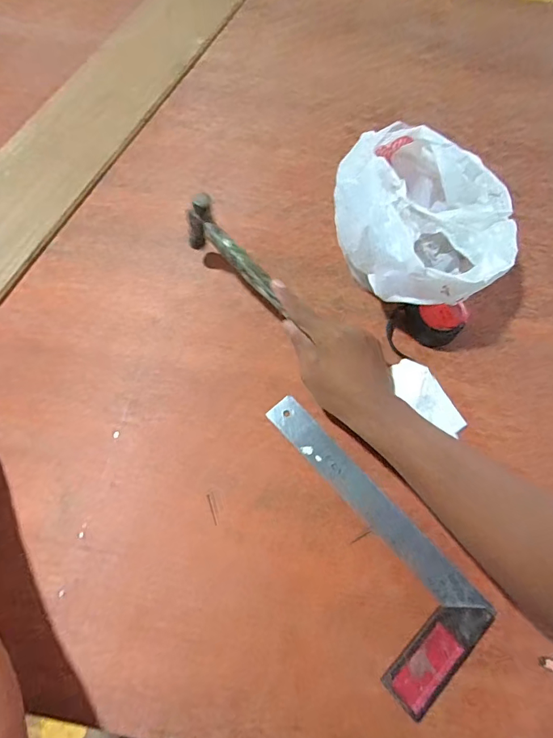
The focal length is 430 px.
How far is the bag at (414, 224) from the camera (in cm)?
51.2
